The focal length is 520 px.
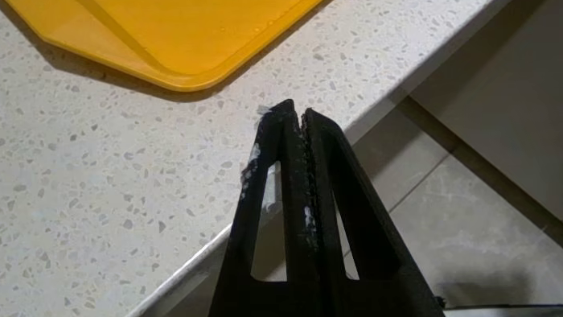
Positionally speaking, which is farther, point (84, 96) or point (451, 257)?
point (451, 257)

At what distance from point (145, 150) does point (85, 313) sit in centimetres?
7.8

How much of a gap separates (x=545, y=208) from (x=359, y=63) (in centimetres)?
91.1

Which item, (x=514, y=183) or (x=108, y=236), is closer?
(x=108, y=236)

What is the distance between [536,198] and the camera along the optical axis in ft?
3.413

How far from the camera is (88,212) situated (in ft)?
0.769

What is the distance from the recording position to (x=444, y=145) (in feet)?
3.917

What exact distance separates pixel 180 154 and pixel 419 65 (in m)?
0.131

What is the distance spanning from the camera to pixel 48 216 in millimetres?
233

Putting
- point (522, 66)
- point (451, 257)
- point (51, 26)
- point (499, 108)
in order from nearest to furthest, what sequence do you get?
1. point (51, 26)
2. point (522, 66)
3. point (499, 108)
4. point (451, 257)

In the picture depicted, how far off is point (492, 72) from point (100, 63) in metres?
0.780

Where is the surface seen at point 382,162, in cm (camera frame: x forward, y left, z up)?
(117.4, -22.1, -0.6)

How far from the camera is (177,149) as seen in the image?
249 mm

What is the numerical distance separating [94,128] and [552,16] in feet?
2.271

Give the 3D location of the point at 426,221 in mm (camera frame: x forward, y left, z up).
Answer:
(1122, -303, -131)

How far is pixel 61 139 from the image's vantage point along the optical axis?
248 millimetres

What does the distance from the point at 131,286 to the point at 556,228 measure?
1096mm

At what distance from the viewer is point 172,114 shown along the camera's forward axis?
0.840 ft

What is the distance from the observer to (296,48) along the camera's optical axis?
274 millimetres

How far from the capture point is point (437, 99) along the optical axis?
1.067m

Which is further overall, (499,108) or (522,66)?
(499,108)

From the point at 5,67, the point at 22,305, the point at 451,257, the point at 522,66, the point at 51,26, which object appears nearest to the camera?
the point at 22,305

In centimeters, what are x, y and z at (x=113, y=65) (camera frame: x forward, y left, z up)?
(24.3, 8.0, 4.4)
